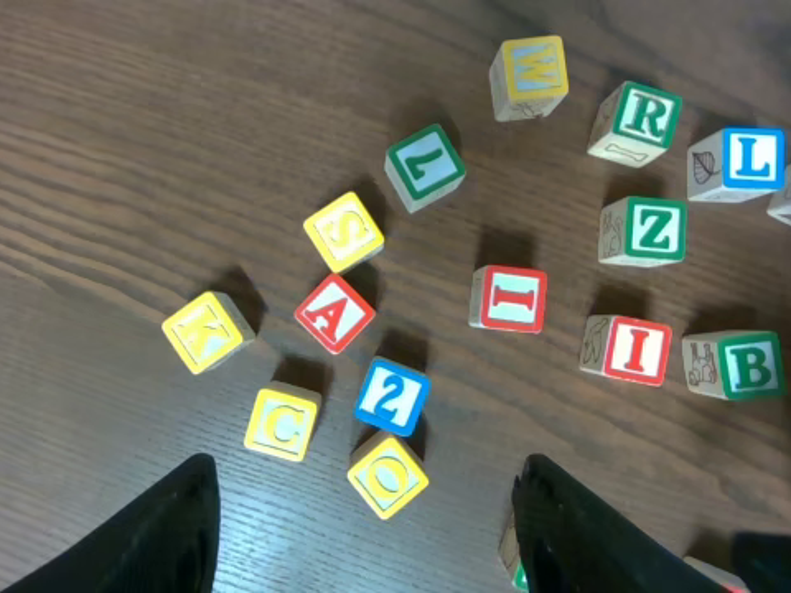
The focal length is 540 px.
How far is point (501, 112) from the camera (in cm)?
28.0
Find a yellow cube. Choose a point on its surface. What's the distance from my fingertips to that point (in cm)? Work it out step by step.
Where the fingertips would meet: at (357, 486), depth ≈ 9.5 cm
Yellow cube: at (343, 231), depth ≈ 26.0 cm
Ahead = object depth - fingertip depth = 26.0 - 9.5 = 16.5 cm
Right of the fingertips ≈ -0.8 cm
Down from the fingertips ≈ -6.5 cm
Straight-line distance = √(ahead² + right² + down²) = √(16.5² + (-0.8)² + (-6.5)²) = 17.8 cm
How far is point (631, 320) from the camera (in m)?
0.257
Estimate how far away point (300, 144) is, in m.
0.291
